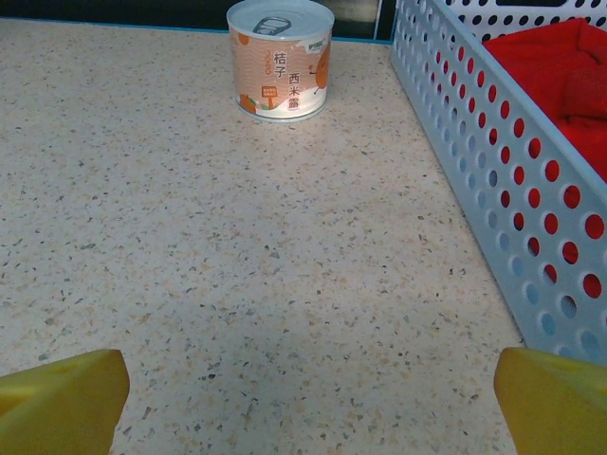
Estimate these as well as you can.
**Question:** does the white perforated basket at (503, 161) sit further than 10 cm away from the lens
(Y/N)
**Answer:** Y.

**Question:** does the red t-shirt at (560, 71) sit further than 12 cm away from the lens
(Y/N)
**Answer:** Y.

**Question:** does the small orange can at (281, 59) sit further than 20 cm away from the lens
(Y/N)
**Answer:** Y.

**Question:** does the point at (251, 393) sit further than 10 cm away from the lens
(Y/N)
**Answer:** Y.

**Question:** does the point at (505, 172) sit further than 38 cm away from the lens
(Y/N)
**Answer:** N.

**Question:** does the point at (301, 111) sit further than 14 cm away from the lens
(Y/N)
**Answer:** Y.

